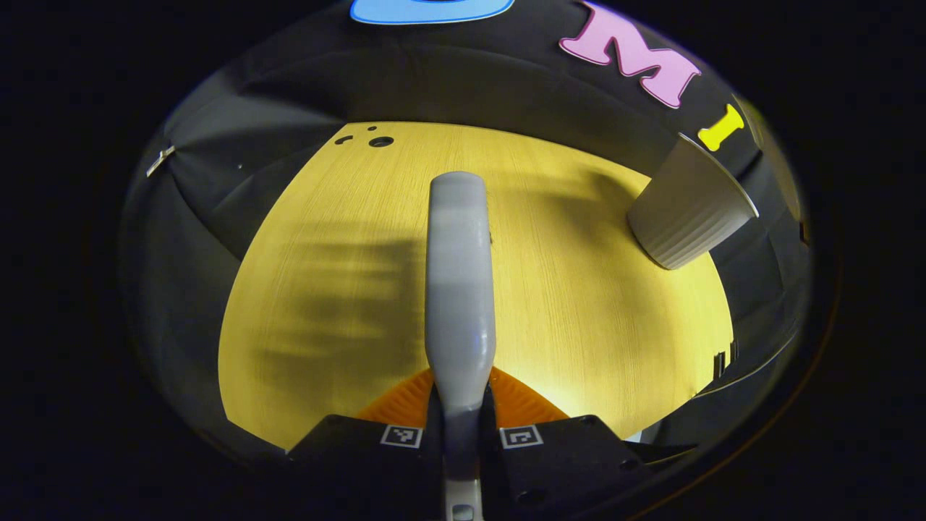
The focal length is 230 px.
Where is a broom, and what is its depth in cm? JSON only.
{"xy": [459, 281], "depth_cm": 10.3}
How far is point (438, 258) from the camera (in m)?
0.11
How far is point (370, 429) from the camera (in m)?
0.06
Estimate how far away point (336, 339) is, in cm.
16.8
